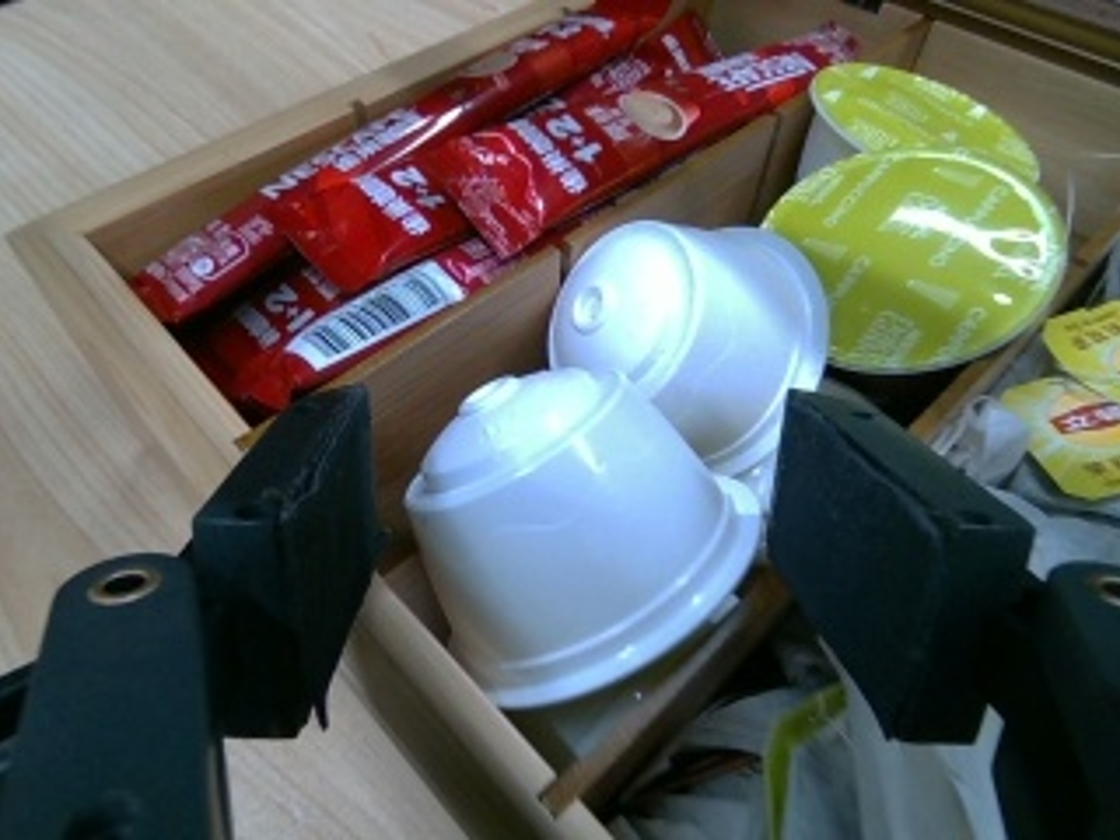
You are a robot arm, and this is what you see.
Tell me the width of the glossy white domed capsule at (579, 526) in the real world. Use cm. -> It measures about 3.8 cm.
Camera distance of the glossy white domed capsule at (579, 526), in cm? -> 8.8 cm from the camera.
